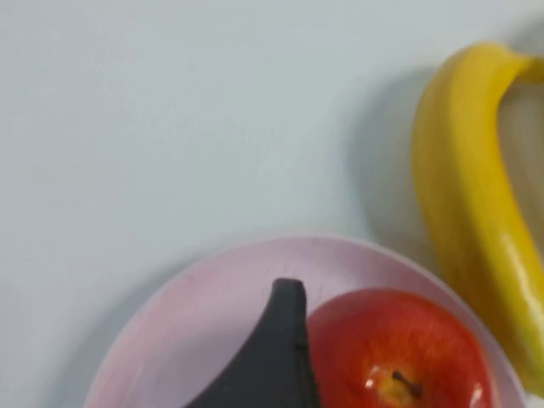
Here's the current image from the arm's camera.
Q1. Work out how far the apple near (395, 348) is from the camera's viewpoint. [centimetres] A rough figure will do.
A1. It's 16 centimetres away.

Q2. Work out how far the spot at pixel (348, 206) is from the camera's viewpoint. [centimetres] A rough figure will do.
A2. It's 26 centimetres away.

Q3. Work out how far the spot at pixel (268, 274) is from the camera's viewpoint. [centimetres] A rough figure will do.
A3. It's 24 centimetres away.

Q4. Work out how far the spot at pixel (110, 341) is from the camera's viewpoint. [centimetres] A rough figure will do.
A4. It's 24 centimetres away.

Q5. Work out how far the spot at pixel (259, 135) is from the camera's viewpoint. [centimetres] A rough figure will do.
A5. It's 28 centimetres away.

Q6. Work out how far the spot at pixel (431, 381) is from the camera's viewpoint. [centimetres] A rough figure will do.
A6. It's 16 centimetres away.

